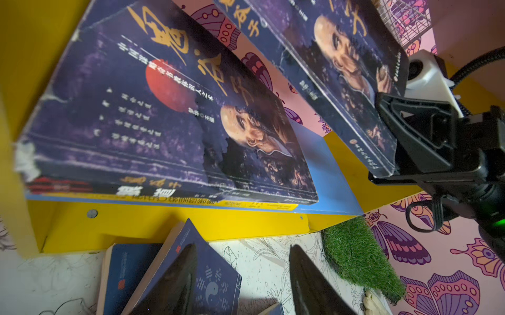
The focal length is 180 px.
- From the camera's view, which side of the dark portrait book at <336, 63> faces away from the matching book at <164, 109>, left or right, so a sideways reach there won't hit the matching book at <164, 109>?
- right
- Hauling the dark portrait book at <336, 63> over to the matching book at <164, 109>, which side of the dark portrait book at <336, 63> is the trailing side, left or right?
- right
